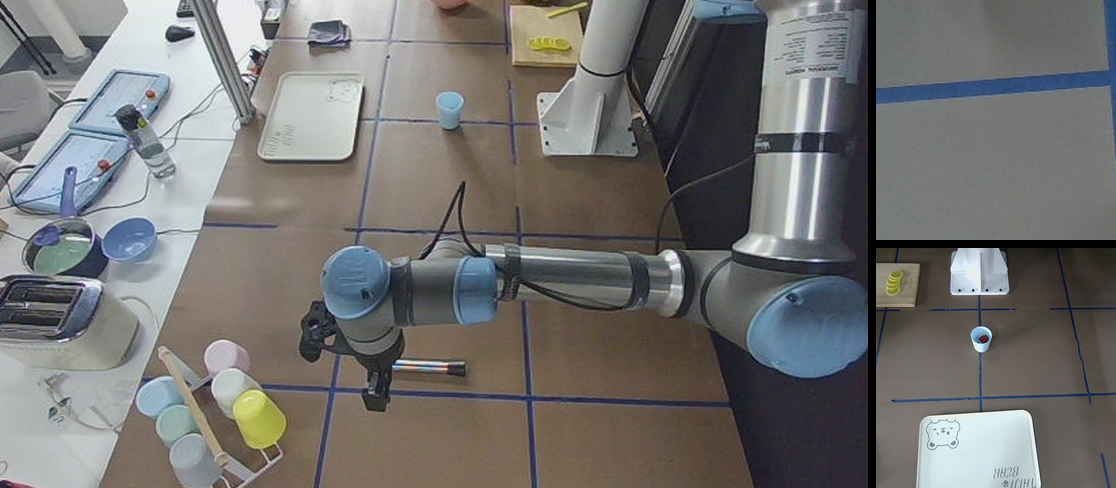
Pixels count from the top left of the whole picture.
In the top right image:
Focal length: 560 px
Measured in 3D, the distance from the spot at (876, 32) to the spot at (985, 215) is 133 millimetres.
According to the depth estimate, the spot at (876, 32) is 371 millimetres from the camera.
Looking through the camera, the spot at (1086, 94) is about 356 millimetres away.
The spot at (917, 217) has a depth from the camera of 359 millimetres.
